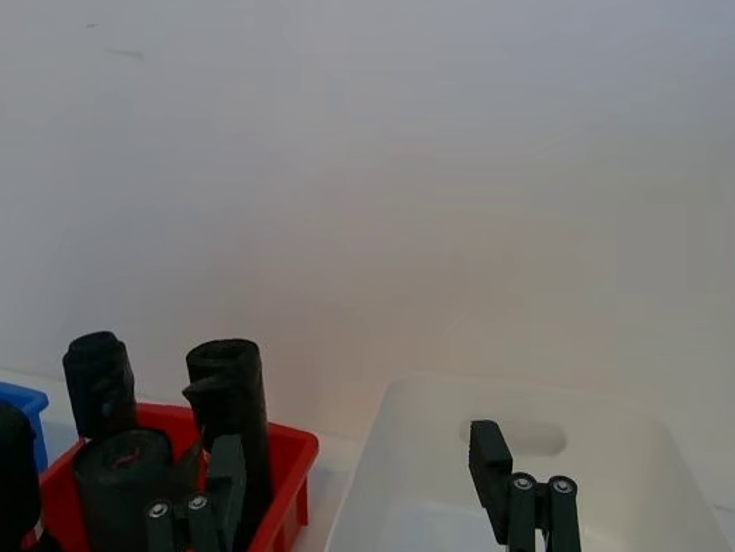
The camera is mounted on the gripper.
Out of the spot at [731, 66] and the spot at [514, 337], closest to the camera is the spot at [731, 66].
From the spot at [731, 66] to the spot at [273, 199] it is 0.342m.
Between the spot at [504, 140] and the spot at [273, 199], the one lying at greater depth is the spot at [273, 199].
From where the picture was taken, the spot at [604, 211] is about 0.412m away.
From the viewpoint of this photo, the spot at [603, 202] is 0.410m away.
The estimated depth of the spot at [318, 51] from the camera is 0.426m.
